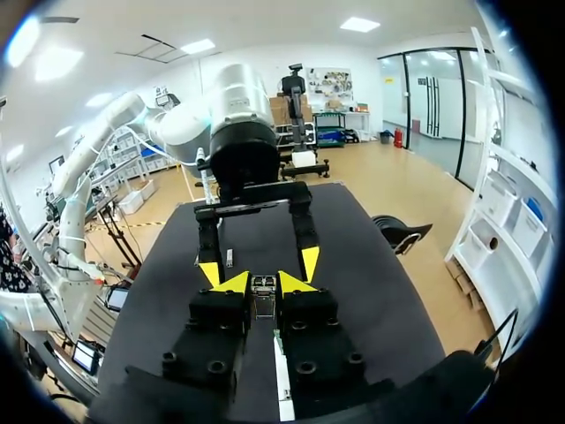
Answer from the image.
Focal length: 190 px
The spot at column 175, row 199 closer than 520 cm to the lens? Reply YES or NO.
YES
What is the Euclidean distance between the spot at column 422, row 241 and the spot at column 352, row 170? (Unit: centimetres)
~152.3 cm
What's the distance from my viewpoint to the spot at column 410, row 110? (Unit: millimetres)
~2664 mm
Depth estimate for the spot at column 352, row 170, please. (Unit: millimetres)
~2454 mm
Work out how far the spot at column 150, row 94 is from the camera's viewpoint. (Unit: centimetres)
~274.8 cm
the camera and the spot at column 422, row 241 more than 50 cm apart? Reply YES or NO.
YES
